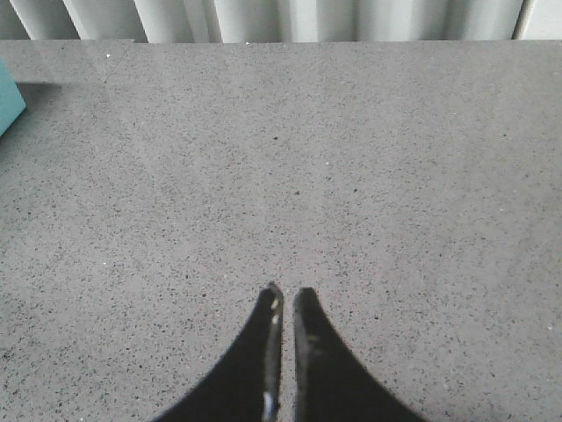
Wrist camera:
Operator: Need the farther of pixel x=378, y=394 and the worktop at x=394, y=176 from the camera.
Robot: worktop at x=394, y=176
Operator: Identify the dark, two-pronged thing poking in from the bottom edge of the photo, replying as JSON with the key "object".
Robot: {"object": "gripper"}
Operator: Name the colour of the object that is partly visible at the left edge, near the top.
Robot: It is teal.
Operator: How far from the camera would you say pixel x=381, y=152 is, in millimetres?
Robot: 467
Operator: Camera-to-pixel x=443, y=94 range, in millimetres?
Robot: 519
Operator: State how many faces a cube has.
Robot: A cube has six faces.
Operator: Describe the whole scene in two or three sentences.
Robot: A mostly bare, speckled grey surface fills the view, with the dark fingers of a gripper reaching in from the bottom. Part of a teal object shows at the left edge near the top. Beyond the far edge of the surface is a pale backdrop with vertical folds or ridges.
